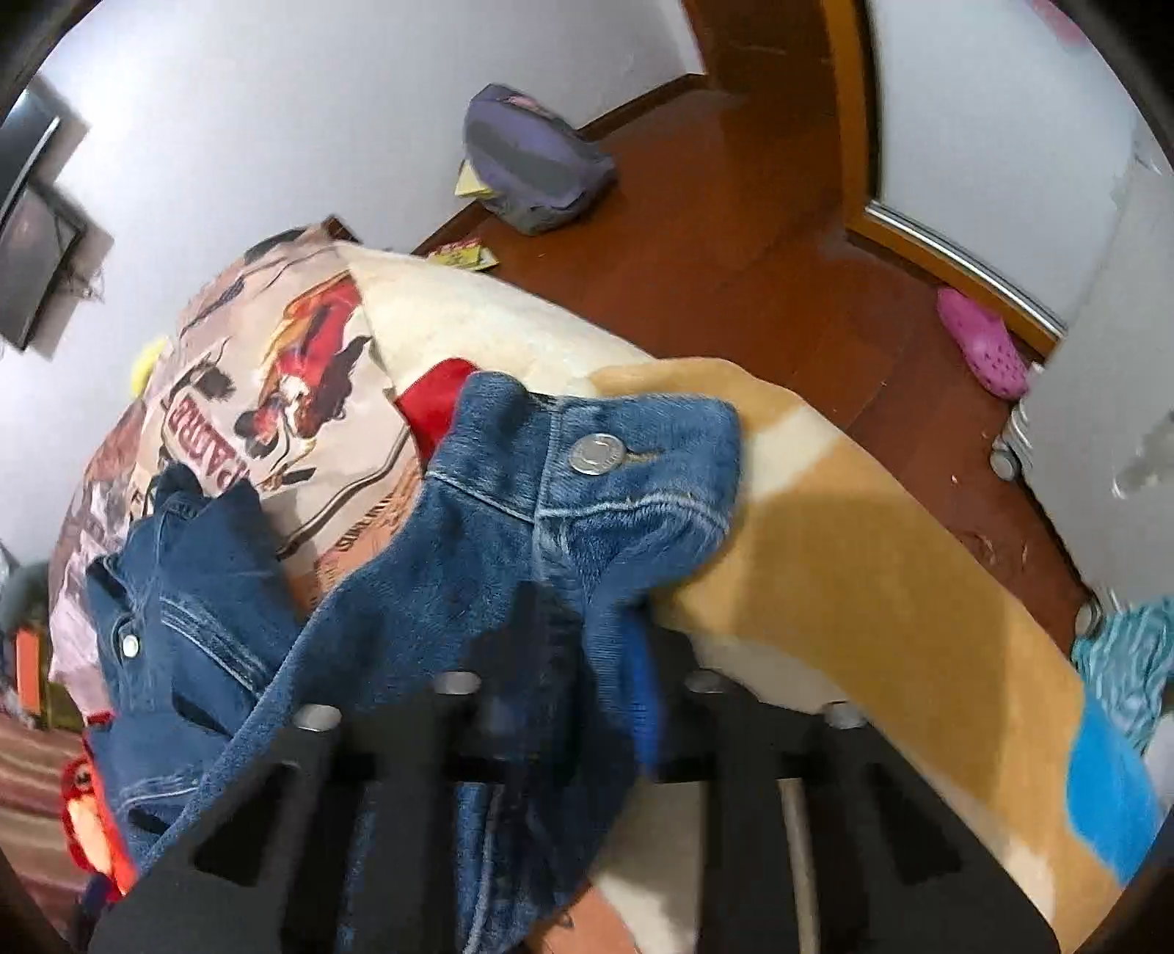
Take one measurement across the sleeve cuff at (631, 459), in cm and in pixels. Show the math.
Real size: about 8.9 cm
Endpoints: (446, 438), (740, 472)
Apparent size = sqrt((740 - 446)^2 + (472 - 438)^2) = 296 px
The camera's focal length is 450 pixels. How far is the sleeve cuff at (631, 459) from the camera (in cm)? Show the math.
Distance = focal length * real size / apparent size = 450 * 8.9 / 296 = 13.5 cm
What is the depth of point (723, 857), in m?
0.04
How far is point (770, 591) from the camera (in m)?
0.11
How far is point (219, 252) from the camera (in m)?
0.82
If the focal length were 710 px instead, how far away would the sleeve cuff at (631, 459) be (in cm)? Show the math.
Distance = focal length * real size / apparent size = 710 * 8.9 / 296 = 21.3 cm
